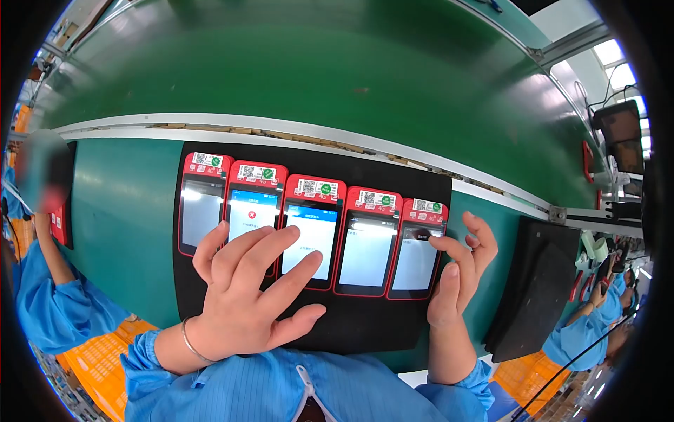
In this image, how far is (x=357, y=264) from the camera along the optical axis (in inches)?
8.77

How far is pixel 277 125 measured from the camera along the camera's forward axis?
0.239 metres

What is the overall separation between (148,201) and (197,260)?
0.173 m

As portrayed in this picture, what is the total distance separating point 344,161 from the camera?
0.236 meters

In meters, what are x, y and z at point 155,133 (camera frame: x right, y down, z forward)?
(-0.259, -0.110, 0.228)

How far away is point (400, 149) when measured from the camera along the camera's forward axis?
25.3 cm

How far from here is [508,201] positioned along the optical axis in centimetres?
26.9

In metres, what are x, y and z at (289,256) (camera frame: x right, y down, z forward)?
(-0.042, 0.051, 0.218)

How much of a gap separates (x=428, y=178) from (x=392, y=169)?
0.050m

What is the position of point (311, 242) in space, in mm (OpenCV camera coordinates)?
(-19, 36, 219)

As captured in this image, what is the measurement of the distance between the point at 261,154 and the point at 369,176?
4.99 inches

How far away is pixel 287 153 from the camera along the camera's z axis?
23.5 cm

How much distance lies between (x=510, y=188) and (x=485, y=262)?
0.618 feet

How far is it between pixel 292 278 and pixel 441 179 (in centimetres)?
21.1

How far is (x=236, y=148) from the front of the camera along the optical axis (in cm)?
23.7

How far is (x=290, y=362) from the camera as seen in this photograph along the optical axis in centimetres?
17.6

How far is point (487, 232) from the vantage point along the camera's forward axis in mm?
182
